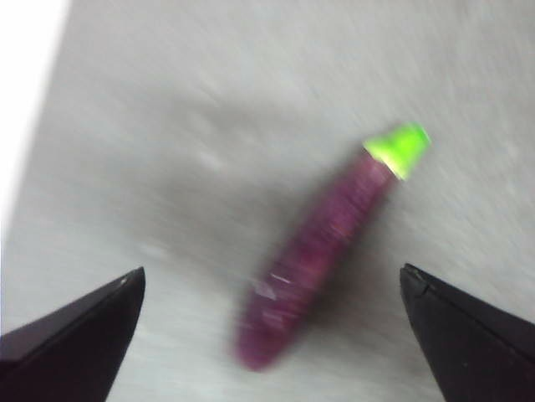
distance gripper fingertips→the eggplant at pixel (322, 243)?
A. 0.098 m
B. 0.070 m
A.
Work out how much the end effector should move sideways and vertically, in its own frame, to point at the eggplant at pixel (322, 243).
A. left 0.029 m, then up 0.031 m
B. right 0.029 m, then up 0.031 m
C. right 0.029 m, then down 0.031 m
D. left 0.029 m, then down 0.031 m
C.
